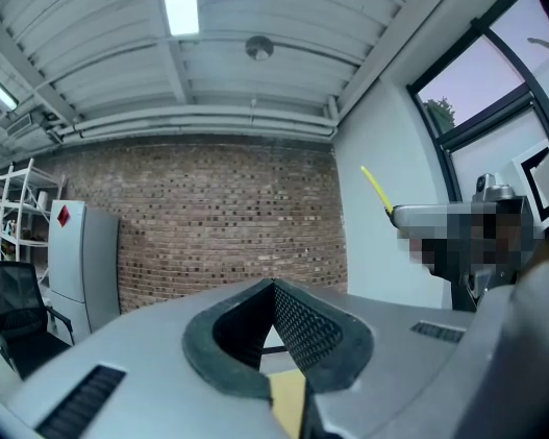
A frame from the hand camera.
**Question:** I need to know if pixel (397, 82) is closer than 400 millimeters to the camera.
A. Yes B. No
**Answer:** B. No

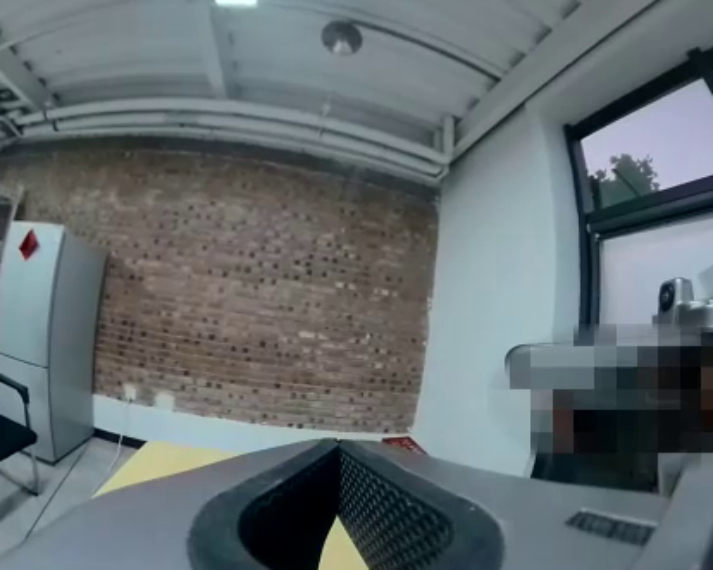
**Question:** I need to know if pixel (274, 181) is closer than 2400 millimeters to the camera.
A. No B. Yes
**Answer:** B. Yes

